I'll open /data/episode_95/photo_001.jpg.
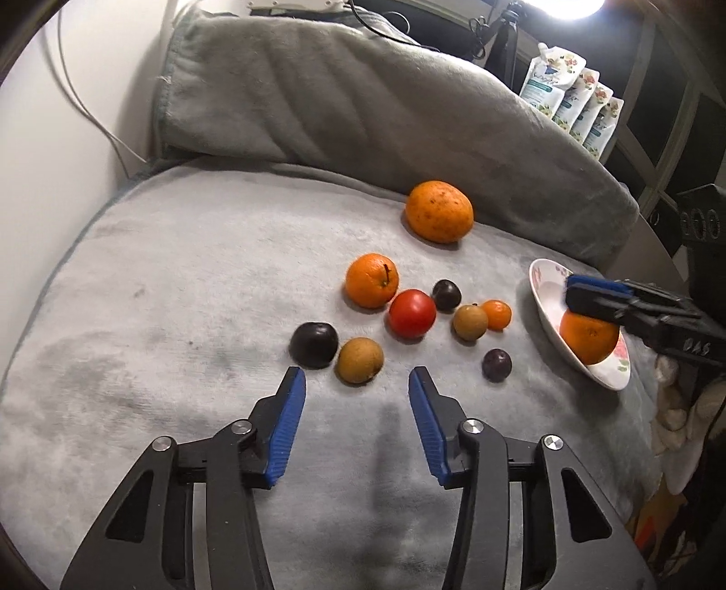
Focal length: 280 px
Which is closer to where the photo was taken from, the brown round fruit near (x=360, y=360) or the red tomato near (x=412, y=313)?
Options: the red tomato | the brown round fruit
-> the brown round fruit
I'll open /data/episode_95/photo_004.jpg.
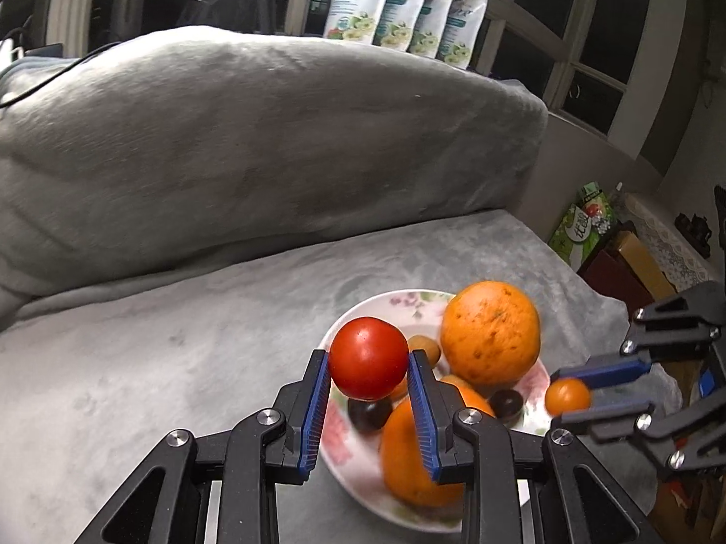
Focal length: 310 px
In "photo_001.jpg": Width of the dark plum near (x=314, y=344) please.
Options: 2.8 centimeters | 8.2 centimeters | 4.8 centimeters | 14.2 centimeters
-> 2.8 centimeters
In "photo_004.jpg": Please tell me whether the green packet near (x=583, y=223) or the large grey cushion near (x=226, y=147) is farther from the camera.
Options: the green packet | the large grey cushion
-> the green packet
